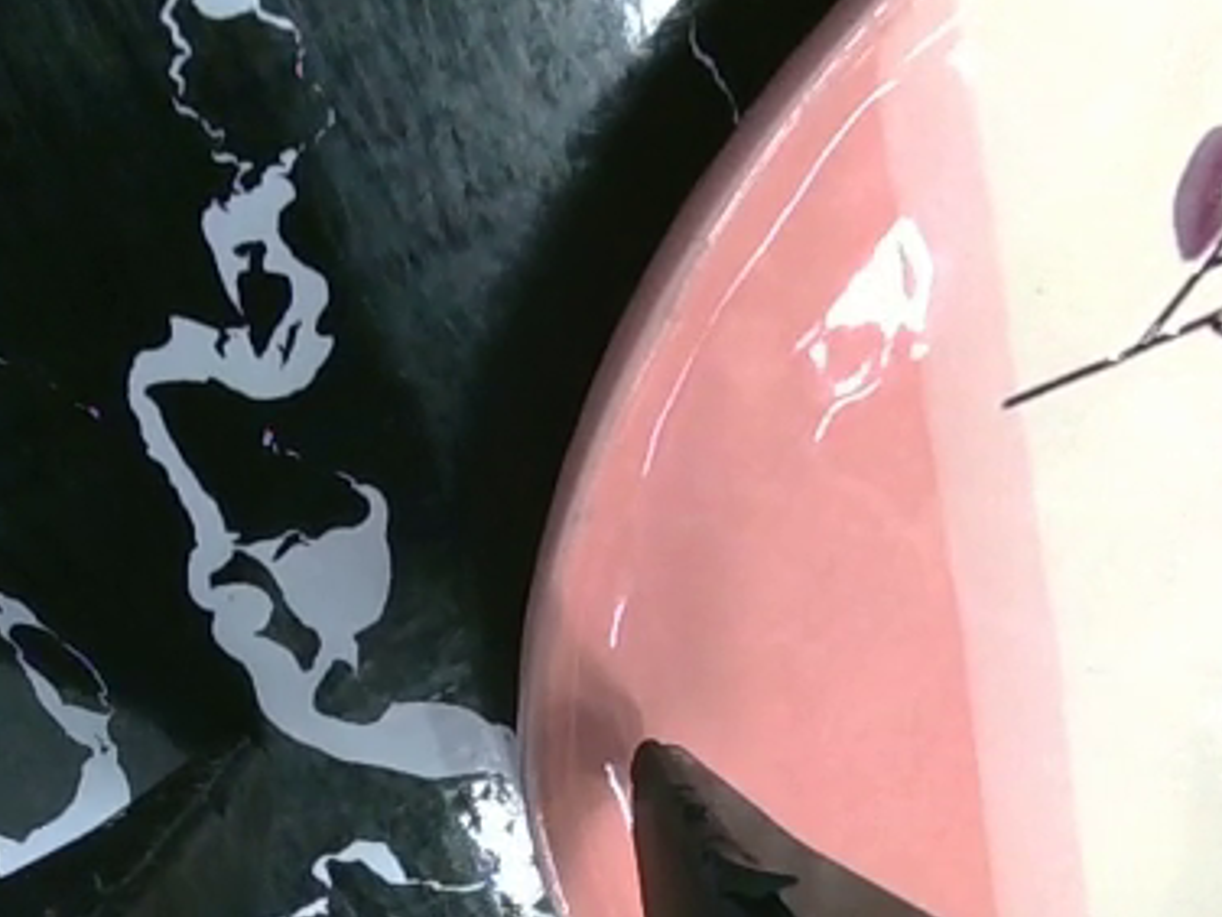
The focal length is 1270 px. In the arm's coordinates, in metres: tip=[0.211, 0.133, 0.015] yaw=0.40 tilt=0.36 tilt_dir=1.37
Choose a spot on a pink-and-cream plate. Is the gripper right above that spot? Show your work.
Pink-and-cream plate: pixel (1031, 486)
Spot straight below the gripper: (435, 732)
Error right in the picture ~ 0.067 m
Error up in the picture ~ 0.032 m
Picture right, in the arm's axes = (cos(yaw), sin(yaw)) = (cos(0.40), sin(0.40)) = (0.921, 0.389)
Picture up, in the arm's axes = (-sin(yaw), cos(yaw)) = (-0.389, 0.921)
Move = error right * picture right + error up * picture up = 0.067 * (0.921, 0.389) + 0.032 * (-0.389, 0.921) = (0.049, 0.056) m
New position = tip + move = (0.211, 0.133) + (0.049, 0.056) = (0.260, 0.189) m
Distance to move = sqrt(0.049**2 + 0.056**2) = 0.074 m
Lined up (within 0.02 m)? 0.074 >= 0.02, so no
